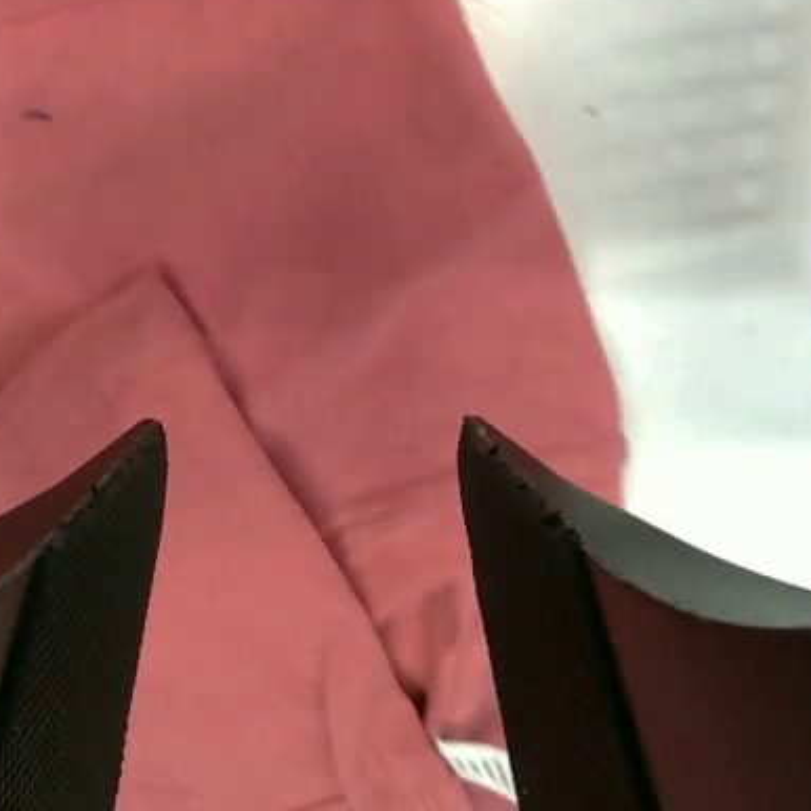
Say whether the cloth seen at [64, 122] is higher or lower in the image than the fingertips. higher
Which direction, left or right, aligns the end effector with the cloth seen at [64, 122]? left
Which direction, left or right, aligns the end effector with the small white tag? right
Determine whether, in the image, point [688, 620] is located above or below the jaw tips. below
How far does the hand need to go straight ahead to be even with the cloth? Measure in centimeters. approx. 6.0cm
